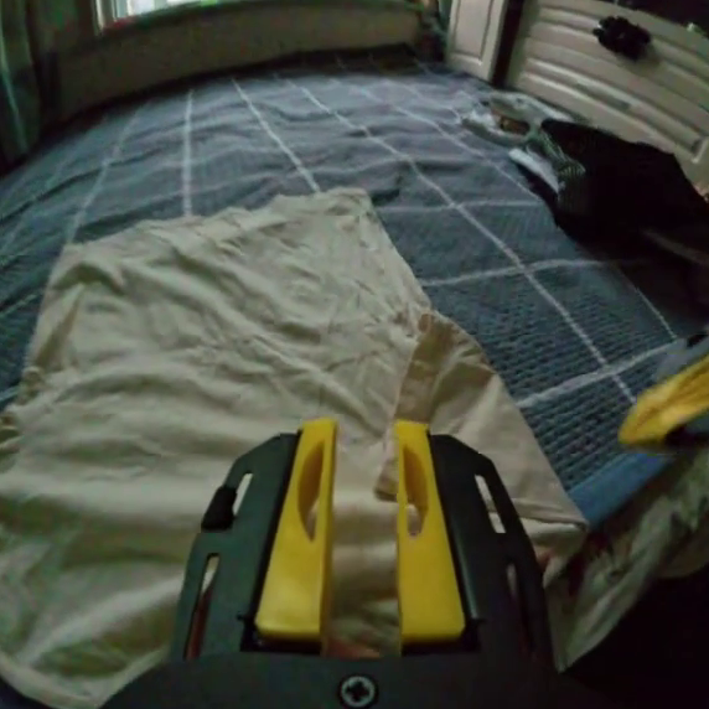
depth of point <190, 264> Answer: Maybe 458 millimetres.
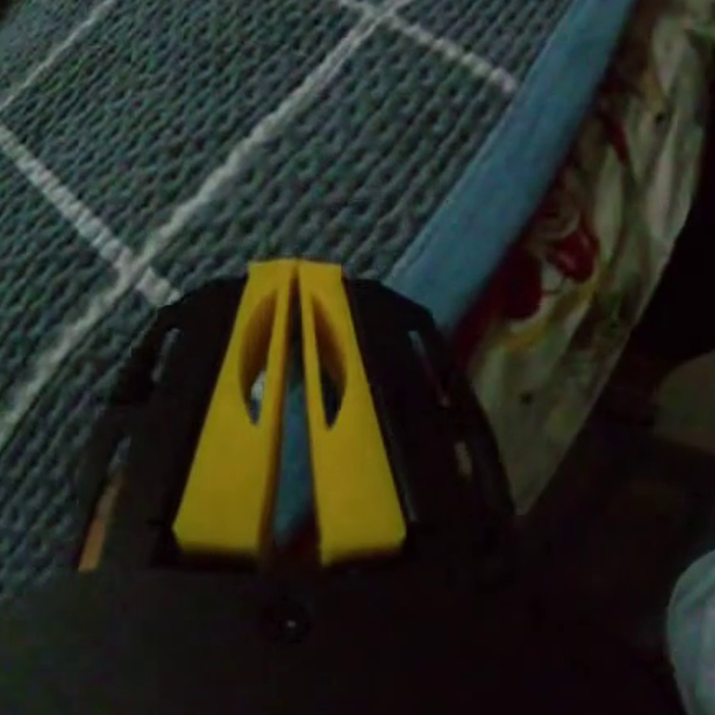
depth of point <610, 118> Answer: Maybe 262 millimetres.
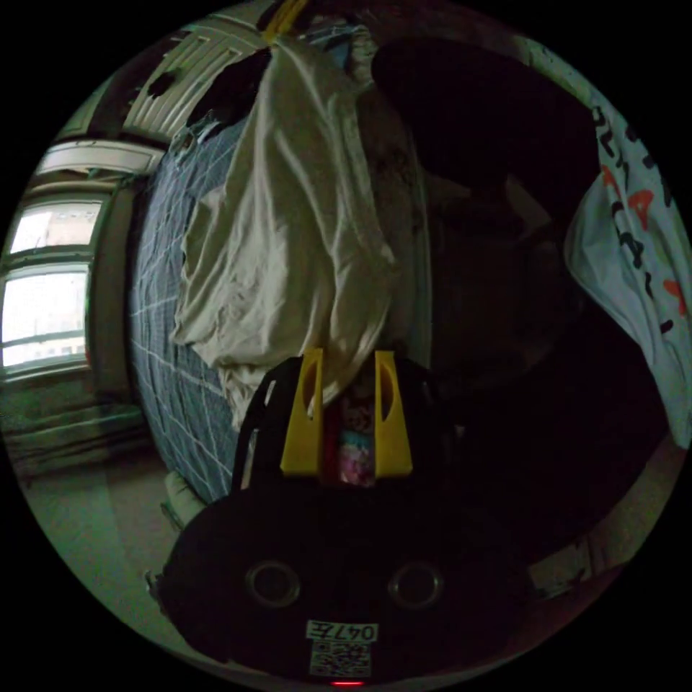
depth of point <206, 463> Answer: Maybe 544 millimetres.
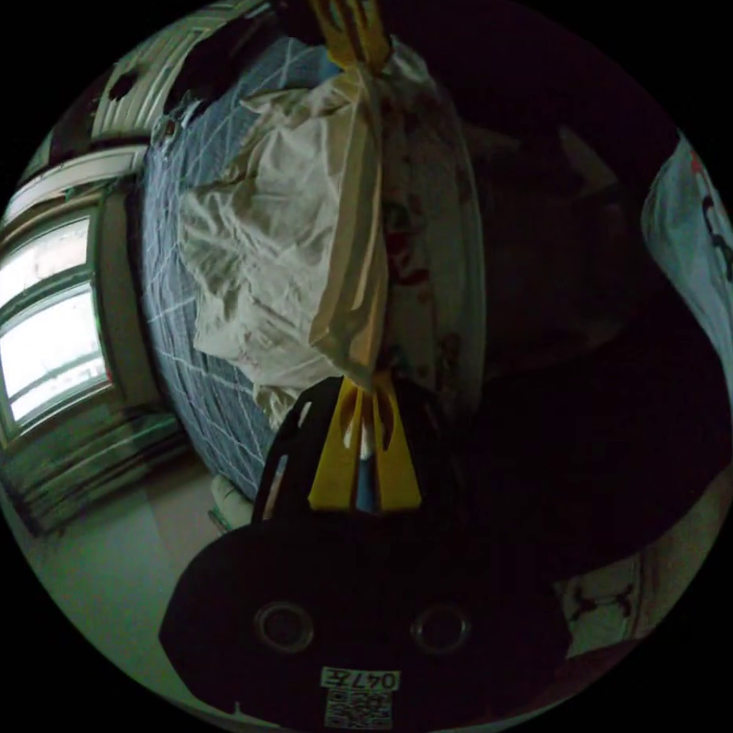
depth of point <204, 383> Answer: Maybe 670 millimetres.
